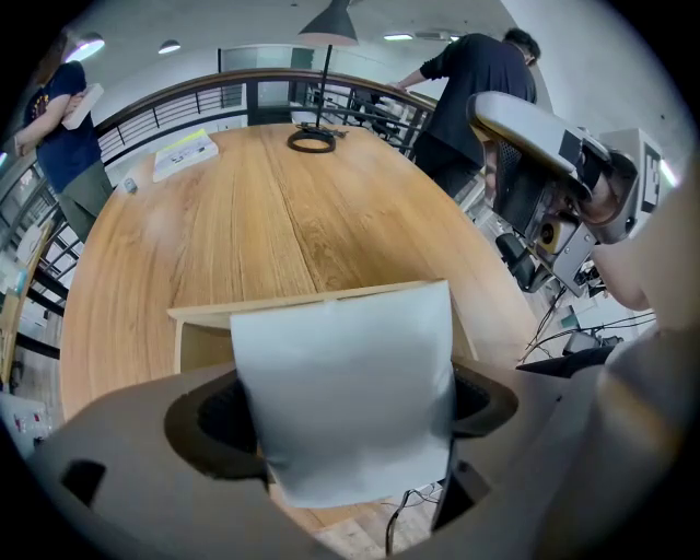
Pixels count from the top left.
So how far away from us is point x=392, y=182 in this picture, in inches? 14.9 inches
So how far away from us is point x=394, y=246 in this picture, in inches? 10.5 inches
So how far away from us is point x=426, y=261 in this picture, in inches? 10.5 inches
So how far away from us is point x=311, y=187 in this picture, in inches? 11.7 inches
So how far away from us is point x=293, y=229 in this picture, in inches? 9.3 inches
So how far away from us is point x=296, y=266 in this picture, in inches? 8.2 inches
